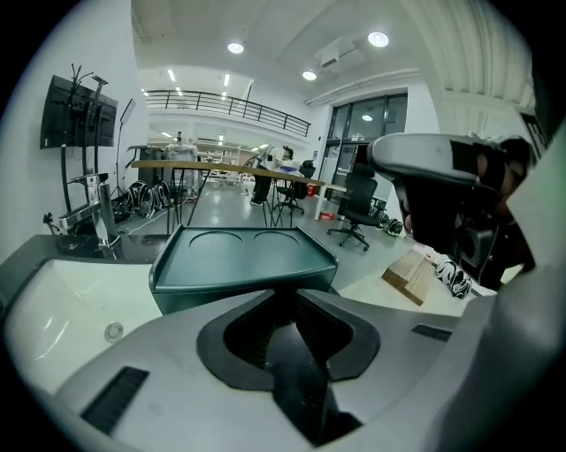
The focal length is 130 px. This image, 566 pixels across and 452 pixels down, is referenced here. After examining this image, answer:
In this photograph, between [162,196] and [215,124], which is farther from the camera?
[215,124]

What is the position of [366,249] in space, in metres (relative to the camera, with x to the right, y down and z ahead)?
(1.129, 0.332, 1.686)

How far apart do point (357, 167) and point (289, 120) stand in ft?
17.091

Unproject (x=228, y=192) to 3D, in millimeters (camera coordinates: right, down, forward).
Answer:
(-1567, -906, 3449)

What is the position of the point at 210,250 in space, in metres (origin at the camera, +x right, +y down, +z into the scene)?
(-0.109, 0.036, 0.179)

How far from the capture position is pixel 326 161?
17.950 feet

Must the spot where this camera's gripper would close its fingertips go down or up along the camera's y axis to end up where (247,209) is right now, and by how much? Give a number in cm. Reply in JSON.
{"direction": "up", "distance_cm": 36.2}

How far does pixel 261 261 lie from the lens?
0.595ft

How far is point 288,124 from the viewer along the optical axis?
5.199m

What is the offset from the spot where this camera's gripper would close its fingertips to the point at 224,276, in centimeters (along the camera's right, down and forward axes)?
(-8.0, 0.7, 3.3)

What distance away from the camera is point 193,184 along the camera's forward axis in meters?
2.202

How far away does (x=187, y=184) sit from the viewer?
6.911 feet

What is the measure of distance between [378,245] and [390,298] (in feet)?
3.252

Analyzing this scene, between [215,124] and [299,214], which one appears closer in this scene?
[299,214]

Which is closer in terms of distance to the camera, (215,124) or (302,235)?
(302,235)

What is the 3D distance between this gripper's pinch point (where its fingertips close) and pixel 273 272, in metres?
0.062

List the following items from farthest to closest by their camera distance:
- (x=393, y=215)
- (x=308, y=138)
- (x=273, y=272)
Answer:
(x=308, y=138) > (x=393, y=215) > (x=273, y=272)

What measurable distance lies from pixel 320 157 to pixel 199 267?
6.386m

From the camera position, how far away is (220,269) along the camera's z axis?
15.1 centimetres

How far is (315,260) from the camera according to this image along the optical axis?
0.205m

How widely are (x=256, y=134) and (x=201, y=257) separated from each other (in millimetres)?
6235

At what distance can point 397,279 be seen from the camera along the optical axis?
4.600ft

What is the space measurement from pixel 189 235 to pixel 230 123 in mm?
5861

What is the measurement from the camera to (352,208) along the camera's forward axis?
1851 mm

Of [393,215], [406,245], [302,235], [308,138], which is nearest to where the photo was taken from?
[302,235]

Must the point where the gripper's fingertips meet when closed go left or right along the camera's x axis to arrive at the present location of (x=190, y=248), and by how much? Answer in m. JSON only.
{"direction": "left", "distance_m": 0.146}

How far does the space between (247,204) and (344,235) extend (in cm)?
202.9
